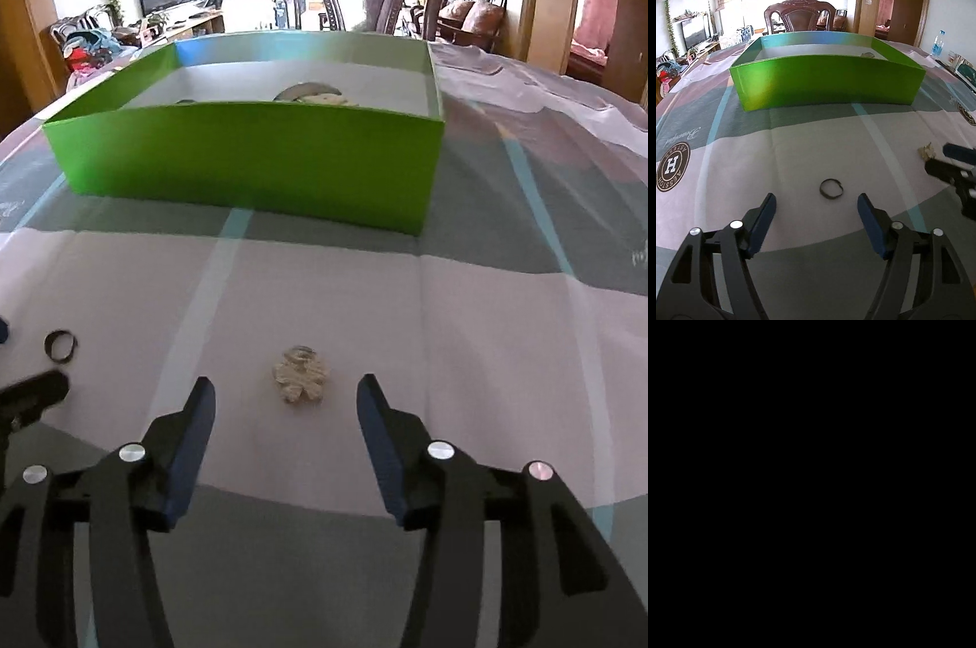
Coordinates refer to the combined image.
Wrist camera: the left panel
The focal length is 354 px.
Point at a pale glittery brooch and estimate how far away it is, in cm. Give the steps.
Location: (301, 374)
Endpoints: (273, 375), (328, 375)
Size in pixels = 328 − 273 = 55 px
True size ≈ 2.3 cm
Depth = focal length × true size / size in pixels = 354 × 2.3 / 55 = 14.8 cm
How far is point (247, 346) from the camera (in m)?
0.158
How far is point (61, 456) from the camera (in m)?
0.127
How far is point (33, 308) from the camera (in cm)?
18.2
